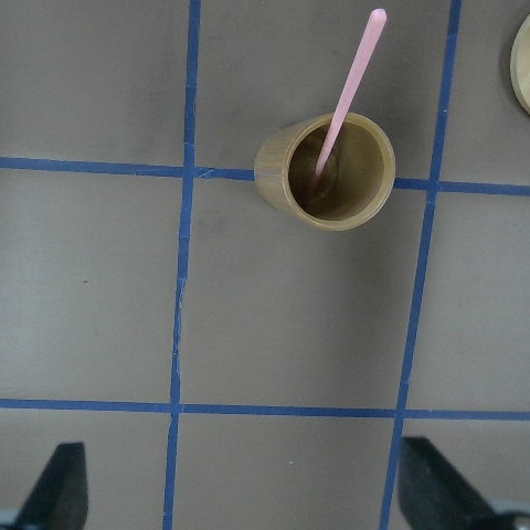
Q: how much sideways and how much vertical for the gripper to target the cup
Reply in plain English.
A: Move 4.5 inches to the right and 3.6 inches up to align with the cup.
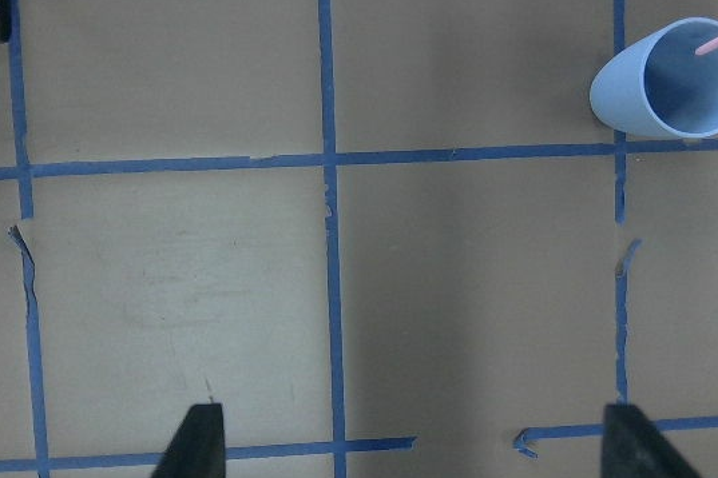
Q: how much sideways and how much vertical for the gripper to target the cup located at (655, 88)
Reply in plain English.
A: Move 8.9 inches to the right and 4.2 inches up to align with the cup located at (655, 88).
